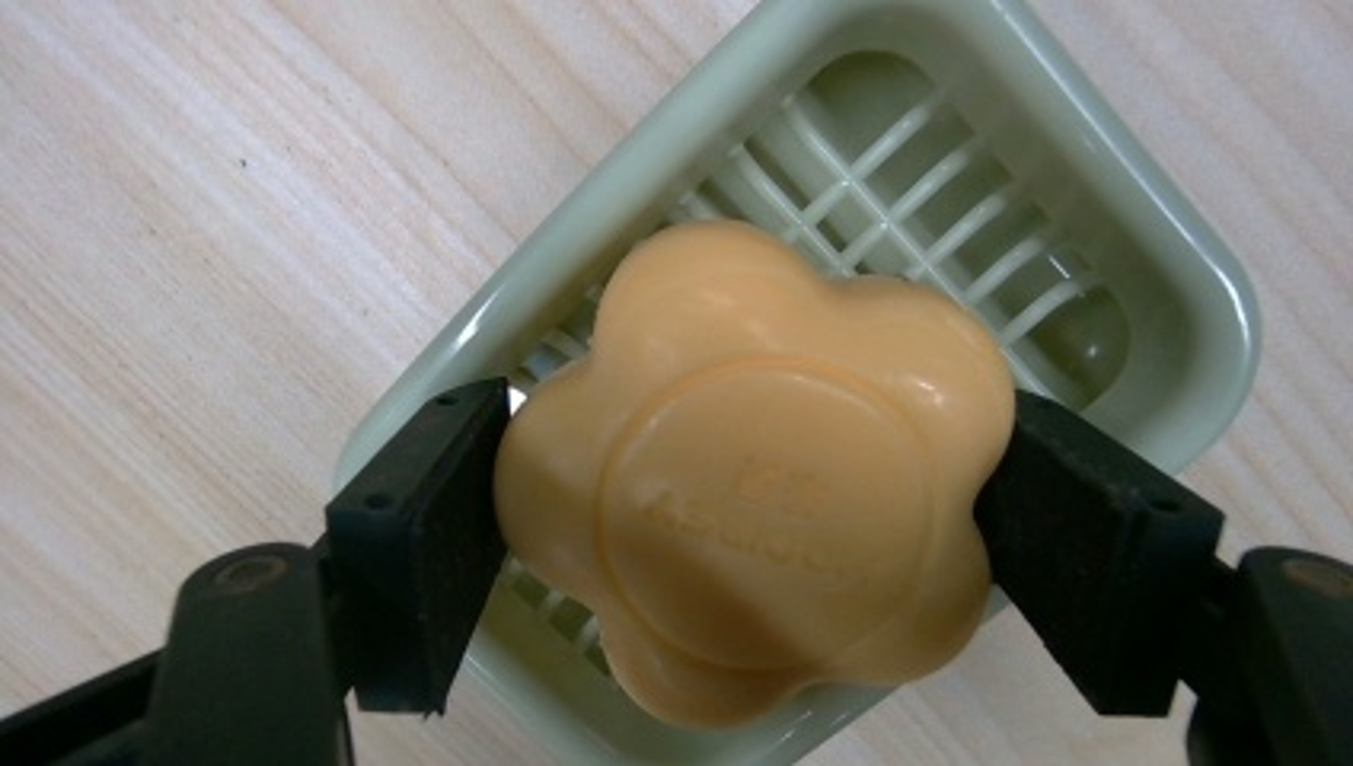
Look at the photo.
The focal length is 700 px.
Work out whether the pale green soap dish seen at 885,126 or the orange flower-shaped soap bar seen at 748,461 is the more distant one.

pale green soap dish

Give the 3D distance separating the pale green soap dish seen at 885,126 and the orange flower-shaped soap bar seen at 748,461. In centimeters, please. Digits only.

6.3

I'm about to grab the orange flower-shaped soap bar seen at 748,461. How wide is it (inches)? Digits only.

2.3

